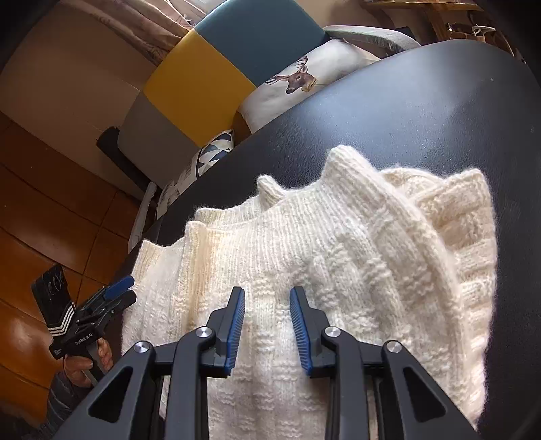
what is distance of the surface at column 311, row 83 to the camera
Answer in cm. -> 47.9 cm.
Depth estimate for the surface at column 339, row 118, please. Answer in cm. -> 21.7 cm.
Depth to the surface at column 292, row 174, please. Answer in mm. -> 231 mm.
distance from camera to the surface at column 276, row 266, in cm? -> 14.8 cm.
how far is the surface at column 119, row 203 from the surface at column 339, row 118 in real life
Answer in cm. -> 167.2 cm.
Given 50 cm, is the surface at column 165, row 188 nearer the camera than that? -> No.
